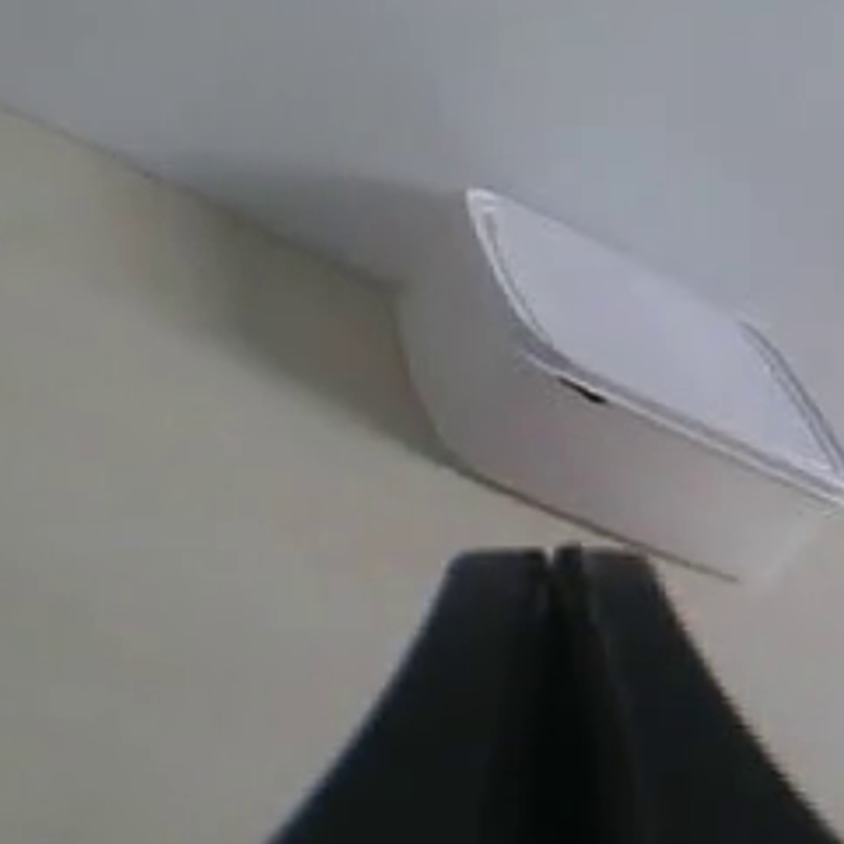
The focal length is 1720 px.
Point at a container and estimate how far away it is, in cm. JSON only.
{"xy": [579, 379], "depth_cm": 63.1}
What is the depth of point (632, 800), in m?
0.08
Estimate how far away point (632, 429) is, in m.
0.65
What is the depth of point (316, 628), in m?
0.51
